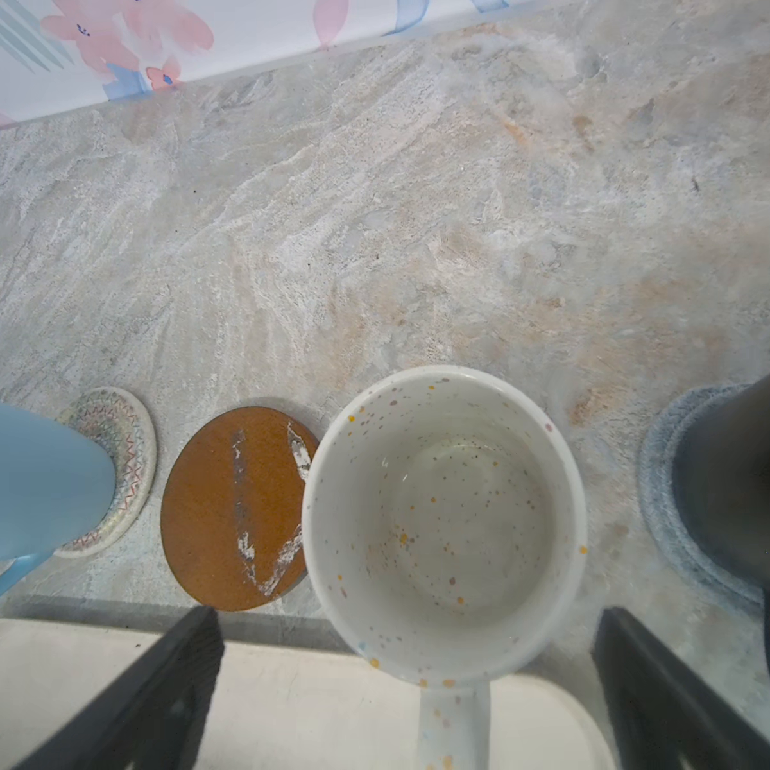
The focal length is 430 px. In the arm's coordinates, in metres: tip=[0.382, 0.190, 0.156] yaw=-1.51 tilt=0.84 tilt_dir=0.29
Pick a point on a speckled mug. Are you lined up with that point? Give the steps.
Speckled mug: pixel (444, 507)
Where the gripper would land if lowered vertically: (465, 588)
Error right in the image ≈ -0.009 m
Error up in the image ≈ 0.036 m
Image right, in the arm's axes = (cos(yaw), sin(yaw)) = (cos(-1.51), sin(-1.51)) = (0.061, -0.998)
Image up, in the arm's axes = (-sin(yaw), cos(yaw)) = (0.998, 0.061)
Move = error right · image right + error up · image up = -0.009 · (0.061, -0.998) + 0.036 · (0.998, 0.061) = (0.035, 0.011) m
Goal = tip + move = (0.382, 0.190) + (0.035, 0.011) = (0.417, 0.201) m
Distance to move = √(0.035² + 0.011²) = 0.037 m
Lined up (within 0.02 m)? 0.037 ≥ 0.02, so no
